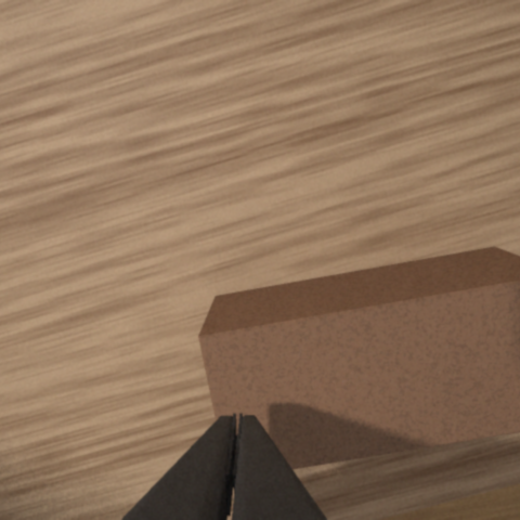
in-hand camera vertical offset from the gripper axis to the box located at column 395, row 355: Up by 1 cm
fingertip offset to the point at column 233, row 374: Left by 0 cm, then up by 0 cm, then forward by 3 cm
the box located at column 395, row 355 sideways correction: Right by 5 cm
vertical error from the tool axis to the point at column 12, row 465, wrist view: Down by 6 cm
the point at column 57, row 450 relative to gripper: Left by 8 cm, then down by 6 cm, then forward by 8 cm
side shift to align with the point at column 12, row 465: Left by 10 cm
tool tip to the box located at column 395, row 355 along axis: 3 cm
gripper advance to level with the point at column 12, row 465: 8 cm
